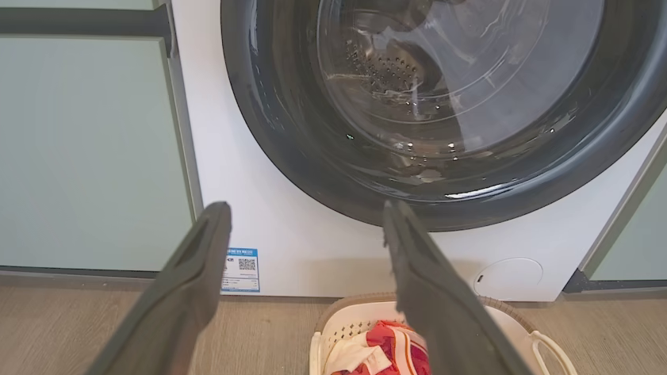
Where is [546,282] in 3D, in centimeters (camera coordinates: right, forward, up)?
(36.3, 69.1, -16.3)

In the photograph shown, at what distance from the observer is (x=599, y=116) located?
1.465 ft

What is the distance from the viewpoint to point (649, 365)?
2.197 ft

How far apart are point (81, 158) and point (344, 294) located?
45.9cm

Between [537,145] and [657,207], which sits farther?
[657,207]

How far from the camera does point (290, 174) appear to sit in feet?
1.599

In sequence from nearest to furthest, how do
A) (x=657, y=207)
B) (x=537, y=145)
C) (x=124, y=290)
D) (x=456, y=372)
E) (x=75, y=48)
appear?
(x=456, y=372), (x=75, y=48), (x=537, y=145), (x=657, y=207), (x=124, y=290)

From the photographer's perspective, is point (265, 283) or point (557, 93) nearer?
point (557, 93)

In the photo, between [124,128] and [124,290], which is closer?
[124,128]

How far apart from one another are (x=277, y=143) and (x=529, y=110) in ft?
1.009

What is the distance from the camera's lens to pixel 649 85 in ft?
1.361

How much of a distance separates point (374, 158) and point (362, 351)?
0.256m

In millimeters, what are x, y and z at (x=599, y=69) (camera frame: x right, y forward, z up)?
(287, 422, 128)

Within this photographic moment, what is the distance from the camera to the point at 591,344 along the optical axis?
2.282ft

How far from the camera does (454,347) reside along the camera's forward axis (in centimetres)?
7.3

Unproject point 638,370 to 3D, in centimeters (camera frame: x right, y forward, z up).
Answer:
(50.1, 66.1, -30.2)

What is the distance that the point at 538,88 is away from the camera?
18.37 inches

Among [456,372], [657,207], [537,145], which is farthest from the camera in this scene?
[657,207]

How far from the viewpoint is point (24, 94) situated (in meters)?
0.441

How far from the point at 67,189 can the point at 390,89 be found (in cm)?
46.3

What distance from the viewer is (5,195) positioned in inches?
21.24

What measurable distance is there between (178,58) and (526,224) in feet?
1.740

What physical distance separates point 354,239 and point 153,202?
0.301 m
